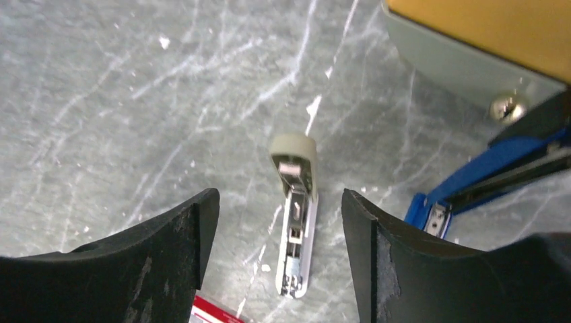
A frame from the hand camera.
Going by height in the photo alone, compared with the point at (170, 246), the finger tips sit higher.
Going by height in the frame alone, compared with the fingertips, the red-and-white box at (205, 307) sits lower.
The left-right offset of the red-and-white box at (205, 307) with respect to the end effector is 3 inches left.
